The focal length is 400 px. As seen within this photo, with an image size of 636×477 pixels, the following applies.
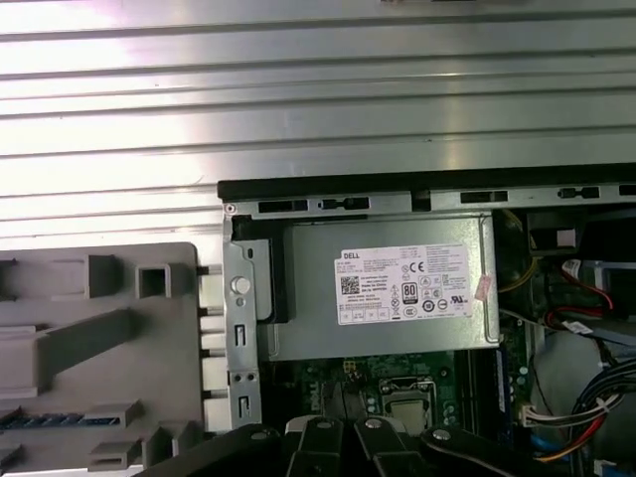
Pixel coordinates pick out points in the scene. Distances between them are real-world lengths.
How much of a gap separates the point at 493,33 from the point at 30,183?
0.480 m

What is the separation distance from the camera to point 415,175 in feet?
0.713

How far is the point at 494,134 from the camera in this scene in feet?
1.271

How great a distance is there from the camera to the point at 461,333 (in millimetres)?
226

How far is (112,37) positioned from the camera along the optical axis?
1.260 feet

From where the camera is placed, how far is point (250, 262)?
21.1 centimetres

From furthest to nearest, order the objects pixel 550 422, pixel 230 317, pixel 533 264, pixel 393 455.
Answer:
pixel 550 422
pixel 533 264
pixel 230 317
pixel 393 455

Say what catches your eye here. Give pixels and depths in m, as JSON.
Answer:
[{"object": "fixture", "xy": [99, 338], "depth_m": 0.318}]

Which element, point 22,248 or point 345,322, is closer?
point 345,322

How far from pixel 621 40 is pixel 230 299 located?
45.9 cm

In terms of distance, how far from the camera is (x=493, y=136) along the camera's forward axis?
38.7cm

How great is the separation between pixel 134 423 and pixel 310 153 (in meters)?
0.307

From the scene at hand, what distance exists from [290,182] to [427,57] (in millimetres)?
261

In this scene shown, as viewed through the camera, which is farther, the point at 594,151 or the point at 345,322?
the point at 594,151

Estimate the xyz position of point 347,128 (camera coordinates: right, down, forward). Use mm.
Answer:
(30, -113, 385)

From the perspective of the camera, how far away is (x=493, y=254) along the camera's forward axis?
0.745 feet

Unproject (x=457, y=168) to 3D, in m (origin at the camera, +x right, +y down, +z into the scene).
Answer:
(0.138, -0.074, 0.386)

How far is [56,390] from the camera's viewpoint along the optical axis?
36.7cm
